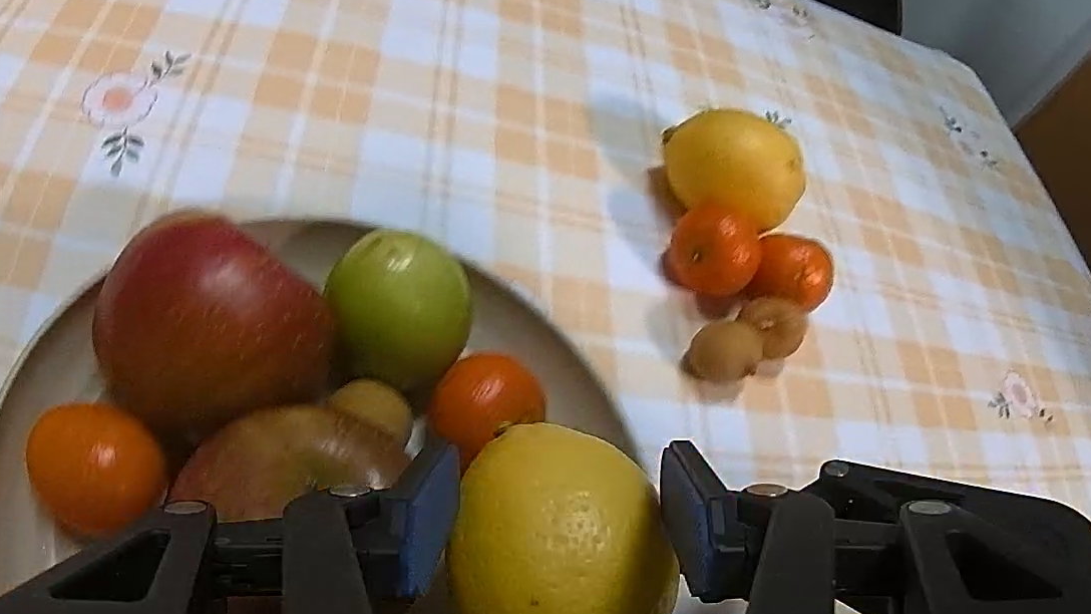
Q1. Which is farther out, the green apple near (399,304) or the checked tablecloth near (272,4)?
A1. The checked tablecloth

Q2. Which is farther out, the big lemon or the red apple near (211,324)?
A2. The red apple

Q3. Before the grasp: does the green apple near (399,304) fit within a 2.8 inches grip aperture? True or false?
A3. True

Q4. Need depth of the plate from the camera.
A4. 6.0 inches

